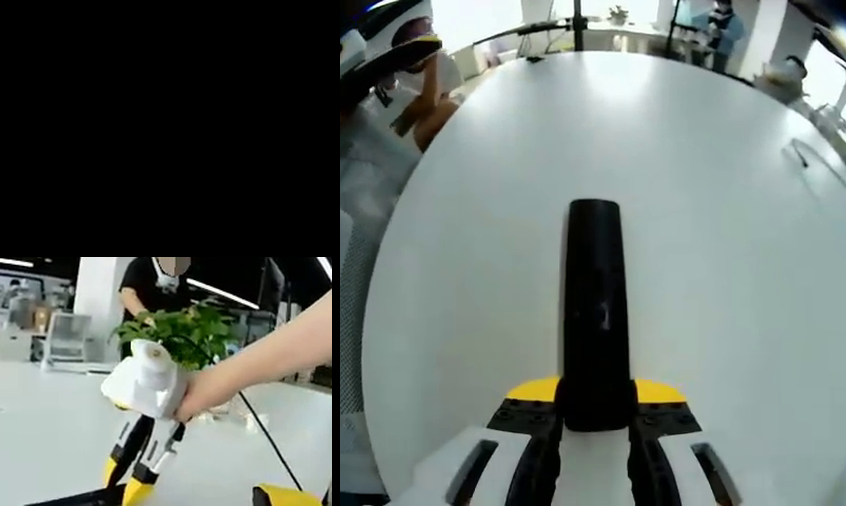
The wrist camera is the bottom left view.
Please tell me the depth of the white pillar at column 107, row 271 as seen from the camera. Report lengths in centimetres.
312.0
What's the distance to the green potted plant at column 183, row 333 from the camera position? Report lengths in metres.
0.779
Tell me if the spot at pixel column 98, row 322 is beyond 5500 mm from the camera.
no
